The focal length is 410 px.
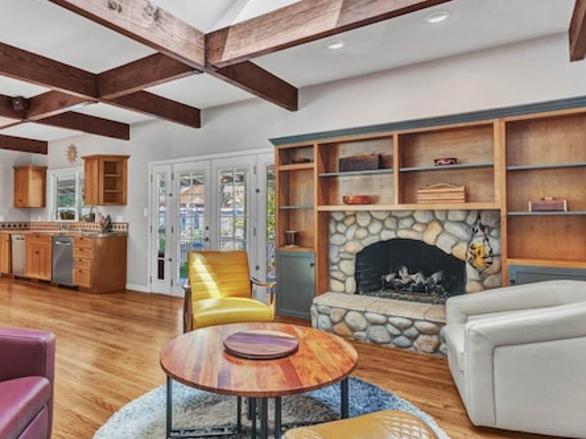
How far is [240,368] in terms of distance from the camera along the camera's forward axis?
73.4 inches

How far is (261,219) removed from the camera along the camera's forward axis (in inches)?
205

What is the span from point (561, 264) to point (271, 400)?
2.46 m

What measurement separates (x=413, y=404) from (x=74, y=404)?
7.04ft

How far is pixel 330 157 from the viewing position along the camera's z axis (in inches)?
181

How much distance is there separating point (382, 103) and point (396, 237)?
1.38 meters

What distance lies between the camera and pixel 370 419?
1554mm

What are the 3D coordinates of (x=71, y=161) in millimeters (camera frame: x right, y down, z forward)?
(-4073, -1067, 7182)

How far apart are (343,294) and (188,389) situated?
6.84ft

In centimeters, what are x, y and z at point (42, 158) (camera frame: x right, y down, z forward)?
(-516, -125, 799)

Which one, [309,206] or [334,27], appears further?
[309,206]

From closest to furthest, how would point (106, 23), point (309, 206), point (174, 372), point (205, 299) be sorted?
point (174, 372)
point (106, 23)
point (205, 299)
point (309, 206)

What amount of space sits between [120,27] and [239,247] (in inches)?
129

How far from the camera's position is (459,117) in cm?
372

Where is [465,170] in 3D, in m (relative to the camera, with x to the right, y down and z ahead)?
(1.59, -0.46, 3.96)

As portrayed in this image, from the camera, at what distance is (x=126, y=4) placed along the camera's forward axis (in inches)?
101

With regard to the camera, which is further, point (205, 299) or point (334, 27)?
point (205, 299)

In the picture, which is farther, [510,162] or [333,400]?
[510,162]

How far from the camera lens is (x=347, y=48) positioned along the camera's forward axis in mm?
3678

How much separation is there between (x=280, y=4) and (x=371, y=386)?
9.11 feet

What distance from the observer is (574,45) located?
3192mm

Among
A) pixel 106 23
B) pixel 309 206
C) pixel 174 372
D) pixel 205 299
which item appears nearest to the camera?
pixel 174 372

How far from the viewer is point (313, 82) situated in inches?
179
